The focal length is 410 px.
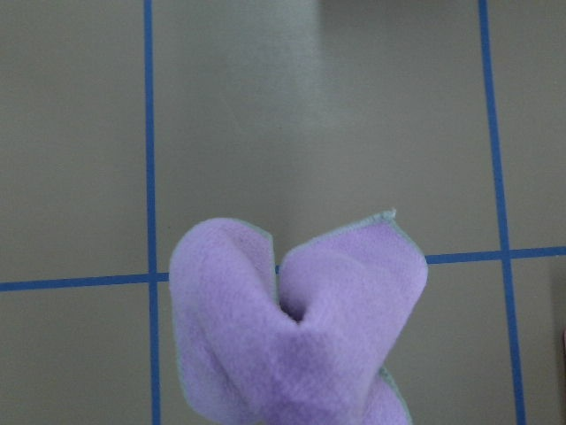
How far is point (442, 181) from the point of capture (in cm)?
46.6

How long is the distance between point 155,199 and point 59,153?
0.13 metres

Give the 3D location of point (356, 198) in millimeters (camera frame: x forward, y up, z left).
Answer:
(469, 14, -83)

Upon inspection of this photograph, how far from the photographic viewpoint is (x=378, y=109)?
47.5 cm

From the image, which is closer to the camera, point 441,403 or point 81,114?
point 441,403

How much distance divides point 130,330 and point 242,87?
311mm

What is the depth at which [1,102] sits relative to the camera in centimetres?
49.6

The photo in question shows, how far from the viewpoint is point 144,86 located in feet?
1.61

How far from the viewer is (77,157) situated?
0.49 meters

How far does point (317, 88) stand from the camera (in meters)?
0.48

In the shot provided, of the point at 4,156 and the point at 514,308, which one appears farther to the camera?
the point at 4,156

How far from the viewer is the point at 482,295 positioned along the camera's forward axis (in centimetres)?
45.4

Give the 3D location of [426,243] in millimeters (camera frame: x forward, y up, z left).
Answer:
(461, -36, -161)

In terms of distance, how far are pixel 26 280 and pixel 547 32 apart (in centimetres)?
67.3

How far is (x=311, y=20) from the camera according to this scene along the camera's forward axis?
48.7 centimetres

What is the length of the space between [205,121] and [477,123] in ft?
1.03

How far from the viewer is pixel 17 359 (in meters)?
0.47

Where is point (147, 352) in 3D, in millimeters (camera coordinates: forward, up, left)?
(466, -161, 156)

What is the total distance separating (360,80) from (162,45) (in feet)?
0.79

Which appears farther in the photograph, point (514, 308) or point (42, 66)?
point (42, 66)

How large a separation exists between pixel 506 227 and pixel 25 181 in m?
0.56
